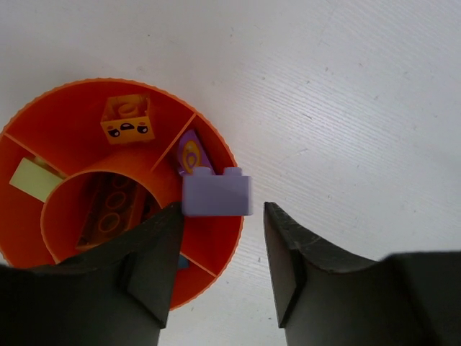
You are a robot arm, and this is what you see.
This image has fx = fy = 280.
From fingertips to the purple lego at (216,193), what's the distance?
about 2 centimetres

